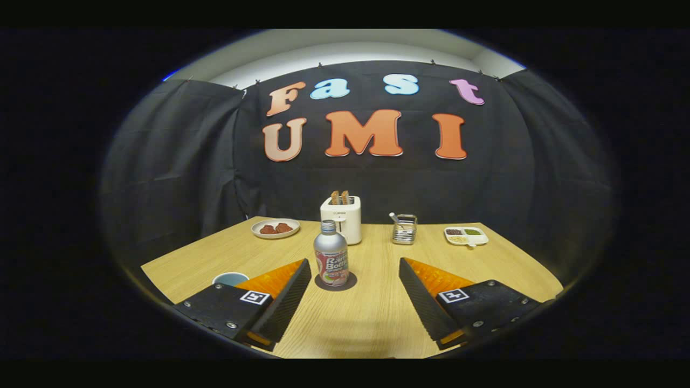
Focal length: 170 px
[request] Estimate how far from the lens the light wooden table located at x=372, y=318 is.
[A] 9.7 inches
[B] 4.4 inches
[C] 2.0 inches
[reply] [A] 9.7 inches
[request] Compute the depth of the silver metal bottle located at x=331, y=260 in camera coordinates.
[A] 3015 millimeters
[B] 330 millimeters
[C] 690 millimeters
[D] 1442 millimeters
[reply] [B] 330 millimeters
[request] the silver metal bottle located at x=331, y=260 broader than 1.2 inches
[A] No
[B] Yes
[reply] [B] Yes
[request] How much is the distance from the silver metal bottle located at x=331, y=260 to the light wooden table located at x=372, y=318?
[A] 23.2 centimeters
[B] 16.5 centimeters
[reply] [B] 16.5 centimeters
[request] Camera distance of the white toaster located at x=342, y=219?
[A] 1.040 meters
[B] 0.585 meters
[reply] [B] 0.585 meters
